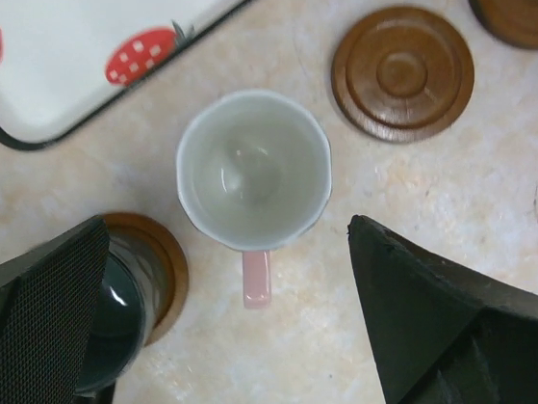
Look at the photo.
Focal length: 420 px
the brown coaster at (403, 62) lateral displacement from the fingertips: right by 140 millimeters
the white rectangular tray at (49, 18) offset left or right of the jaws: left by 151 millimeters
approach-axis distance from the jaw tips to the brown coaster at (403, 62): 200 millimeters
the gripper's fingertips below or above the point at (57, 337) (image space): above
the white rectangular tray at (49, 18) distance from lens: 347 millimeters
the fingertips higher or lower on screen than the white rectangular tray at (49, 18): lower
